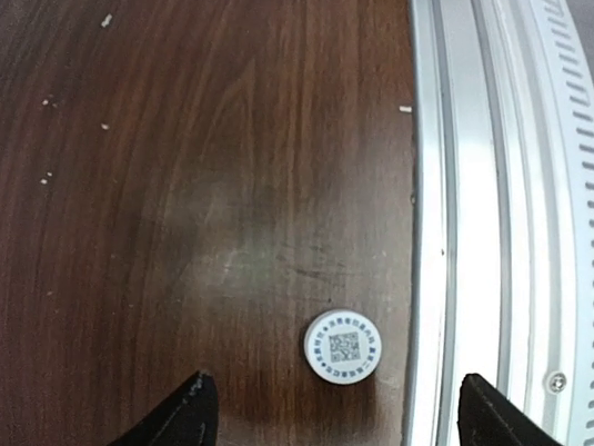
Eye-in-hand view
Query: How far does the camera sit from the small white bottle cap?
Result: 5.4 inches
